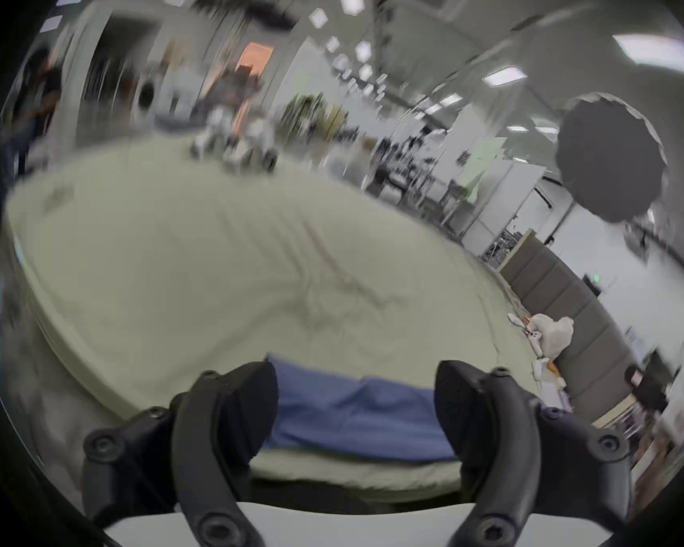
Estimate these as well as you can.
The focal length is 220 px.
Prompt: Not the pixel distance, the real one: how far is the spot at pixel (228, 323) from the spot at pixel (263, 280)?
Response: 10.1 cm

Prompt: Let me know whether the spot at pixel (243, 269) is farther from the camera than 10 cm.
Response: yes

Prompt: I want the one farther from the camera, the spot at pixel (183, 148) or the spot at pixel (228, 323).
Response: the spot at pixel (183, 148)

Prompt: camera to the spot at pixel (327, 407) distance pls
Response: 23.6 cm

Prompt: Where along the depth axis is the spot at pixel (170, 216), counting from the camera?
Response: 33.8 cm

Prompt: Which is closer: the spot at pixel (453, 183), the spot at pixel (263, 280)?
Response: the spot at pixel (263, 280)

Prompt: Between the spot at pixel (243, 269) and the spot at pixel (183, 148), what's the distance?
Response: 64.8 cm

